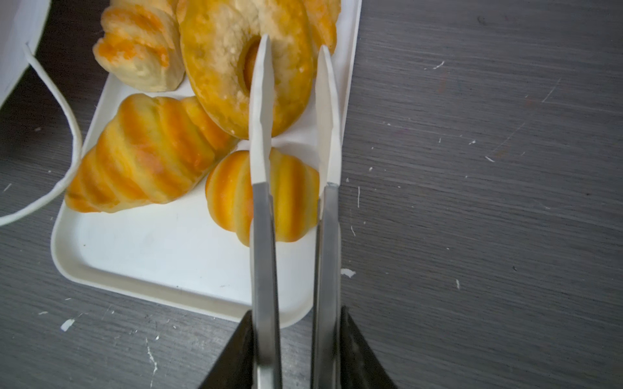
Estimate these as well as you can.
Operator: If the croissant at <152, 151> is pushed straight away from the ridged roll at <293, 195>, which way does the croissant at <152, 151> slide in the image, left or right?
Robot: Left.
Operator: If this photo were mirrored horizontally, on which side of the gripper would the croissant at <152, 151> appear, right or left?
Robot: Right.
